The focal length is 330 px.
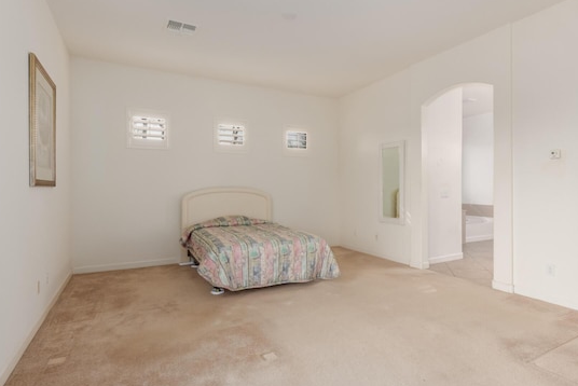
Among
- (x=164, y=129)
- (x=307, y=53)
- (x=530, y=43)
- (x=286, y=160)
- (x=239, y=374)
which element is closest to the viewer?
(x=239, y=374)

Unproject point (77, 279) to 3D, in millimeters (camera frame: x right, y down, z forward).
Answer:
(-2686, 1101, 4339)

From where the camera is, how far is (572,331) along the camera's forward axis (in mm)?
2629

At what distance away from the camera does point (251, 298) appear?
11.8 ft

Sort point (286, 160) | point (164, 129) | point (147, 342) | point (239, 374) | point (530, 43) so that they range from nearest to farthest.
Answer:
point (239, 374)
point (147, 342)
point (530, 43)
point (164, 129)
point (286, 160)

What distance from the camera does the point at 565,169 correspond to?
316 cm

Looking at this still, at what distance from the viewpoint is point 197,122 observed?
5405 millimetres

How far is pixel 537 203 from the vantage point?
3366 millimetres

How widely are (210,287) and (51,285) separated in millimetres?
1560

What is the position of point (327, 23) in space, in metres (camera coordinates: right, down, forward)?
(0.42, -1.83, 3.56)

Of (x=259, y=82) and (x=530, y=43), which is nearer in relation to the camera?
(x=530, y=43)

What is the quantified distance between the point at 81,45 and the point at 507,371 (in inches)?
214

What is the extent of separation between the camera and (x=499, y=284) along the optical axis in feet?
12.2

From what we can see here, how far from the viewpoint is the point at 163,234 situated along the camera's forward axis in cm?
519

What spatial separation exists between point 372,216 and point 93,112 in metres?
4.56

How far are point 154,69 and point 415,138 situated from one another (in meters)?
4.02

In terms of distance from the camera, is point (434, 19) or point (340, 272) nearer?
point (434, 19)

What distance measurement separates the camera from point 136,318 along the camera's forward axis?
3.05m

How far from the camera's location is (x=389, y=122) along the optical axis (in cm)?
530

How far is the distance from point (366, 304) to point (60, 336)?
8.65 ft

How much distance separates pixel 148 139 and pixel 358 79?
3.45 metres

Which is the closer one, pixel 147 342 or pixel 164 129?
pixel 147 342

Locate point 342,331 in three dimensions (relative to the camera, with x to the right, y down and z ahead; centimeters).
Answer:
(44, 113, 272)
